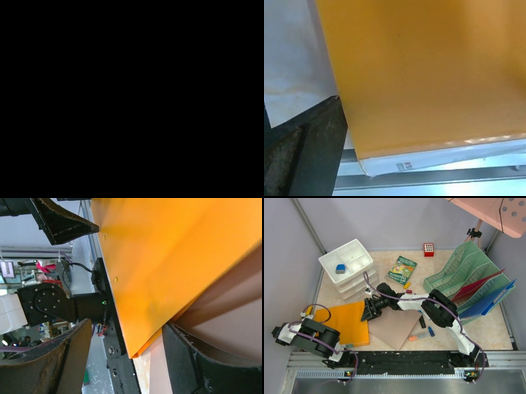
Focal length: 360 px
How much distance lies between pixel (x=427, y=180) and the small white label at (x=404, y=166), point to point?
[A] 277 mm
[B] 33 mm
[C] 136 mm
[D] 67 mm
-> [B]
Depth estimate for pixel (x=427, y=180), please.
[A] 193 mm
[B] 280 mm
[C] 91 mm
[D] 132 mm
-> [A]
the camera and pixel (x=368, y=77) more than 280 mm apart?
[A] Yes
[B] No
-> [B]
What's the z-distance of the small white label at (x=404, y=166) from the camera?
[A] 78 mm
[B] 165 mm
-> [B]
